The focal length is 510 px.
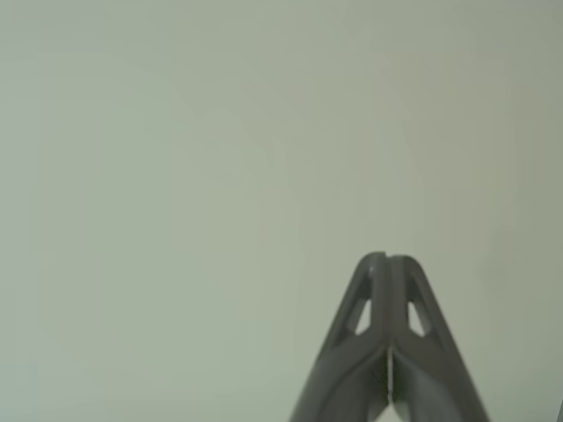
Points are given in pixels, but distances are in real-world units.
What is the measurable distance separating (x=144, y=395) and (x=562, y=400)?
721mm

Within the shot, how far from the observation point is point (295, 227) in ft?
2.357

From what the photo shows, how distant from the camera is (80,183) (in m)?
0.703

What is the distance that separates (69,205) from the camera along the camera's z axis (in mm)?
717

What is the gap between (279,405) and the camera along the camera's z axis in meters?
0.861

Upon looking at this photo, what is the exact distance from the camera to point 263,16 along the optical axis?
60.4 centimetres

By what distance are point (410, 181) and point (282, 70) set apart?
220mm

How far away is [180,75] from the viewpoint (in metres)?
0.638

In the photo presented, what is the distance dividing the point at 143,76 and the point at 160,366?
17.69 inches

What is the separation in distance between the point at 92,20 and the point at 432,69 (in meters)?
0.393

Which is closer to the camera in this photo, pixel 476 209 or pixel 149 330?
pixel 476 209

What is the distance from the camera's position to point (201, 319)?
2.602 ft

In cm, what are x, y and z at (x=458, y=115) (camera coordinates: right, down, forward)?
(22.5, -12.3, 62.9)

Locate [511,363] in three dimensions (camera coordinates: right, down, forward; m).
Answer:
(0.384, 0.258, 0.801)

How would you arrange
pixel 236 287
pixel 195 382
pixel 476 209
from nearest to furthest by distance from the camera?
pixel 476 209, pixel 236 287, pixel 195 382

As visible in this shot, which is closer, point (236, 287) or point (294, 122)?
point (294, 122)

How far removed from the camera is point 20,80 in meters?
0.649

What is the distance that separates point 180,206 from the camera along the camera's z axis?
71.3cm

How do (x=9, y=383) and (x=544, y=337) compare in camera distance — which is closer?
(x=544, y=337)

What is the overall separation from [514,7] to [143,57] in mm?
438

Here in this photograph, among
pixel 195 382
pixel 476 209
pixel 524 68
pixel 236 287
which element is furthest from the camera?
pixel 195 382

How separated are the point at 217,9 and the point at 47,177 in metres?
0.305

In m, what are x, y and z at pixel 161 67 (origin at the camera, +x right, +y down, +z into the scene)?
(-0.138, -0.168, 0.635)
